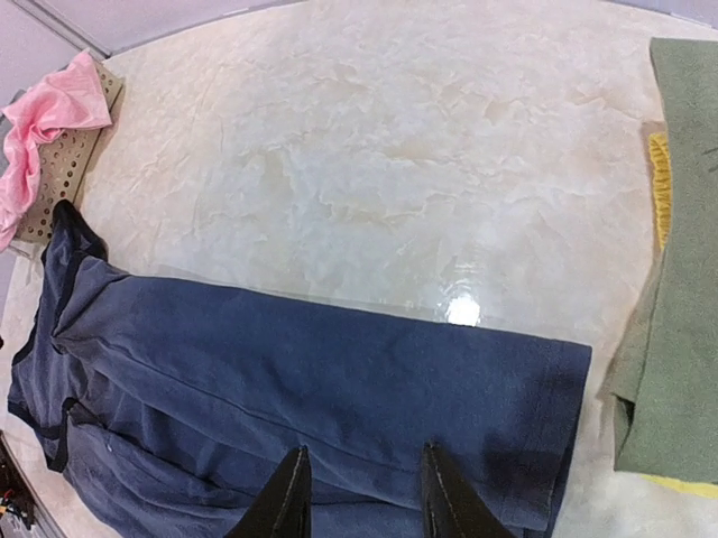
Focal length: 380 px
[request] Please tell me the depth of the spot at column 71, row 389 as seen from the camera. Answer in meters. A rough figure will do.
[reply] approx. 0.33 m
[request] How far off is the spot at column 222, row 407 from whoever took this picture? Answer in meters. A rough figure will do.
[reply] approx. 0.24 m
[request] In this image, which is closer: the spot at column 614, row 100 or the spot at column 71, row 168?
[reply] the spot at column 614, row 100
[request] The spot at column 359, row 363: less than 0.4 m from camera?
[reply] yes
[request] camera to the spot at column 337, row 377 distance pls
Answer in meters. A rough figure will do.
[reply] approx. 0.22 m
